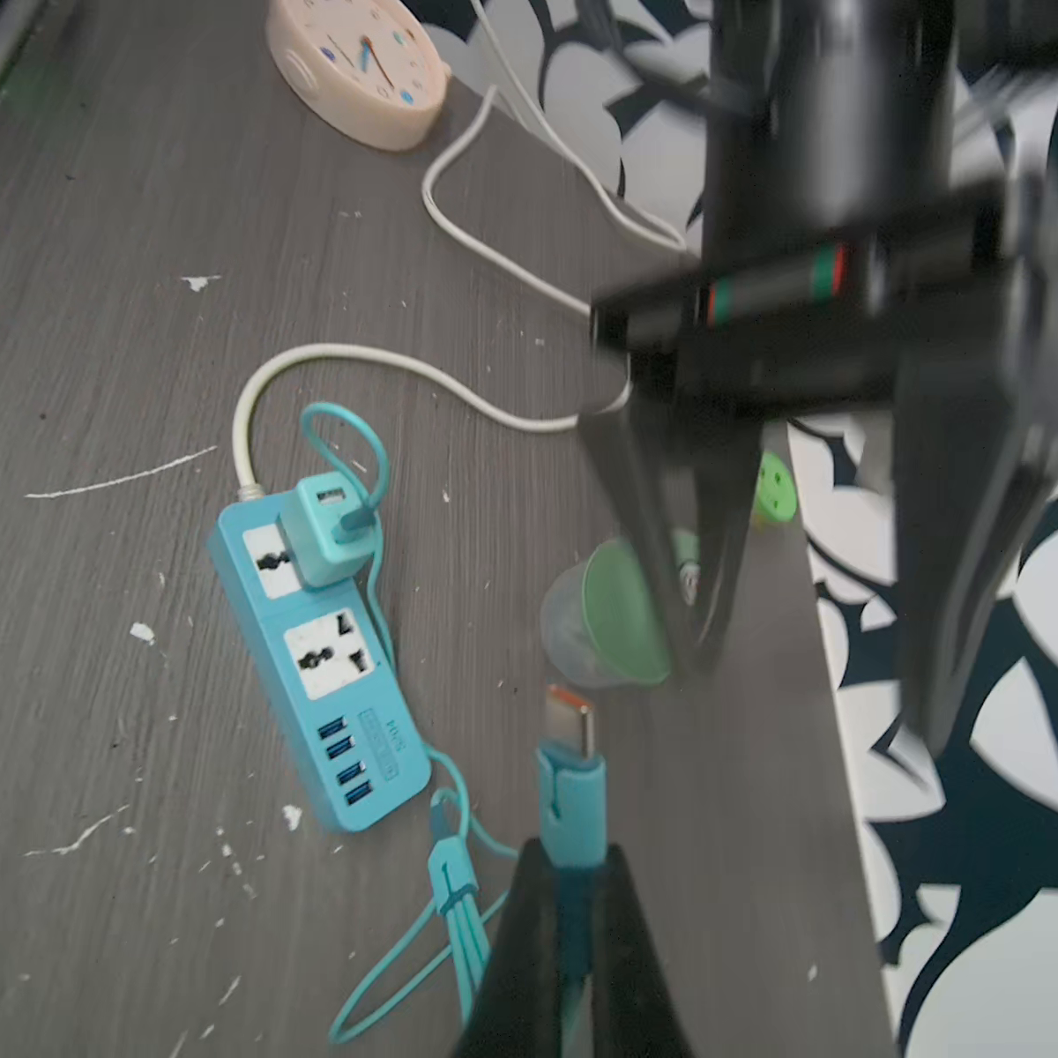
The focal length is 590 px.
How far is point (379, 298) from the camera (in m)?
0.417
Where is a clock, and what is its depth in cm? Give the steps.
Location: (358, 60)
Edge pixels: (283, 75), (449, 75)
Apparent span = 449 - 283 = 166 px
True span ~ 12.7 cm
Distance from the camera = focal length * true span / apparent span = 590 * 12.7 / 166 = 45.1 cm
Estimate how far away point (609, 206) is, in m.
0.631
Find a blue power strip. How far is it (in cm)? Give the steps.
Location: (329, 677)
Edge pixels: (256, 500), (383, 816)
Apparent span = sqrt((383 - 256)**2 + (816 - 500)**2) = 341 px
True span ~ 15.6 cm
Distance from the camera = focal length * true span / apparent span = 590 * 15.6 / 341 = 27.0 cm
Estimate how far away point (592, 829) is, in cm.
8.2
